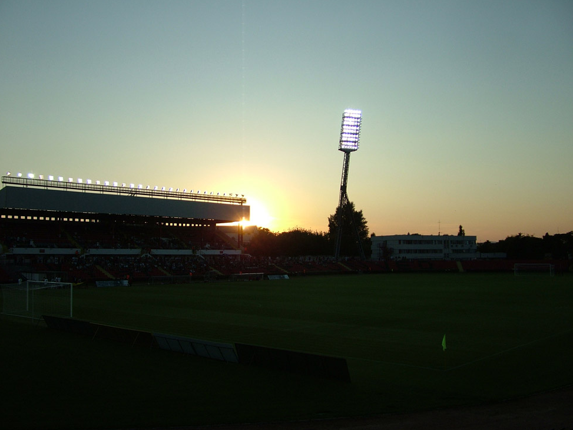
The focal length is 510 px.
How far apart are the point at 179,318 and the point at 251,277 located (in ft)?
129

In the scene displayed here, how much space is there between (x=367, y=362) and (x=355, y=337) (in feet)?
14.9

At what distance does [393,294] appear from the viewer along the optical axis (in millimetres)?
38675

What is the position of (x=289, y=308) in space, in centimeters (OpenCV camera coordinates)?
(17, 546, 2941)

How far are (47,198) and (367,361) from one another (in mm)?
55322

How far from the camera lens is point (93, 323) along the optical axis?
18.6 metres

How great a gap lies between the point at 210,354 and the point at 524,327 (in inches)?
559

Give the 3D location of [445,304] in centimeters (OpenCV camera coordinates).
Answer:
(989, 555, 3153)

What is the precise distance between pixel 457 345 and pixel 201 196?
6239 centimetres

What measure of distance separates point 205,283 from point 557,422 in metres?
49.9

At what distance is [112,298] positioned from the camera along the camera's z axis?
36.6 m

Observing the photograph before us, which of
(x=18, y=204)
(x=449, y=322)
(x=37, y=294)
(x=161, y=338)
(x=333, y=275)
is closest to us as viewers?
(x=161, y=338)

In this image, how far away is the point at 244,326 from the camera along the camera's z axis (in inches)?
900

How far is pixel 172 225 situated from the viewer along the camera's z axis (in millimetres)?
77723

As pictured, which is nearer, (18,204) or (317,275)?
(18,204)

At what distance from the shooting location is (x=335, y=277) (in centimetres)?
6792

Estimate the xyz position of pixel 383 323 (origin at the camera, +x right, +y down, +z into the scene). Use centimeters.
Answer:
(444, 497, 2328)

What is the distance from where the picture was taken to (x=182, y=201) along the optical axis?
72.1 meters

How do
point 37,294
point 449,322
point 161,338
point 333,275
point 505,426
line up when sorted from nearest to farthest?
1. point 505,426
2. point 161,338
3. point 449,322
4. point 37,294
5. point 333,275

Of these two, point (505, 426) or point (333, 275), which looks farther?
point (333, 275)

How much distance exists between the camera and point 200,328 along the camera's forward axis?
73.0 ft

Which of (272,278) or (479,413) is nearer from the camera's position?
(479,413)

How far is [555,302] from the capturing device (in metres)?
32.1
